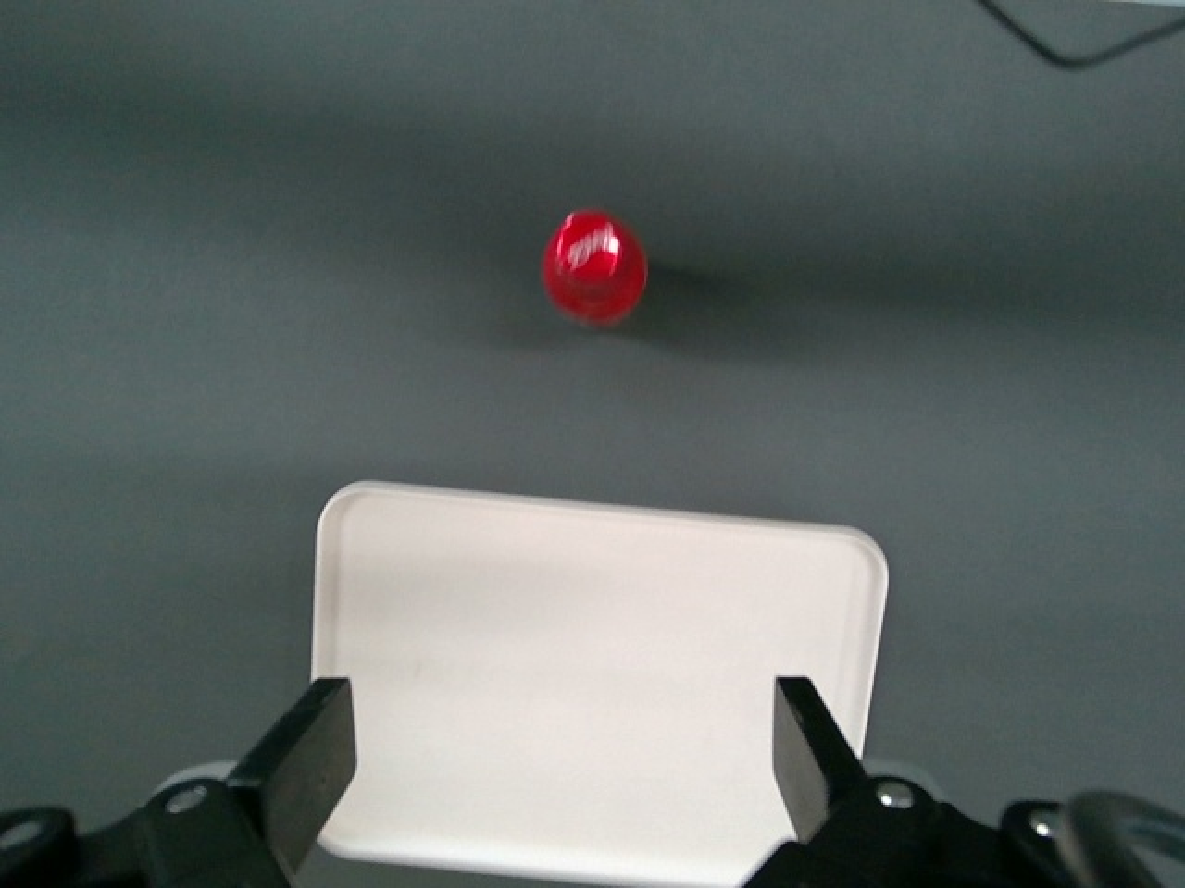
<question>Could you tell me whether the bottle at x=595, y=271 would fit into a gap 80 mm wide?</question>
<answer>yes</answer>
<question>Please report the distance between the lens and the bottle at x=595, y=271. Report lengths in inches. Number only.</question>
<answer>12.9</answer>
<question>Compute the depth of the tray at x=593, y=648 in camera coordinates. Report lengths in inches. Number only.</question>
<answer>19.1</answer>
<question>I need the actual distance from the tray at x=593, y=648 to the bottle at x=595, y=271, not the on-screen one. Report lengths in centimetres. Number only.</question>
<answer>26.9</answer>
